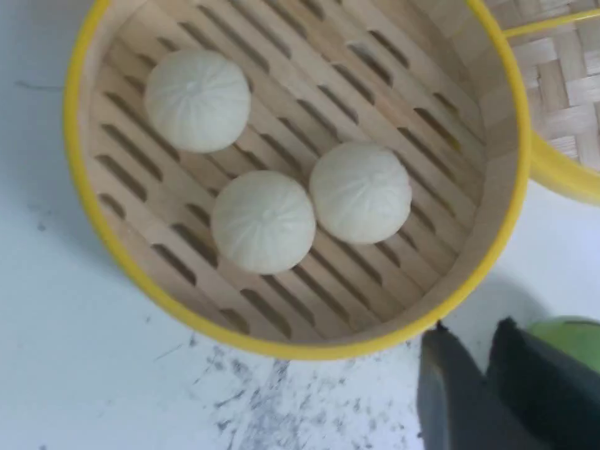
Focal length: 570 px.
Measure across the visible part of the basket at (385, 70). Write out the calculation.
Actual size: about 21.1 cm
Edge pixels: (74, 179), (527, 179)
Size in pixels = 527 - 74 = 453 px
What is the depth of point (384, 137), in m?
0.307
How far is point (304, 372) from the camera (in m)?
0.323
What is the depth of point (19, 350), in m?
0.313
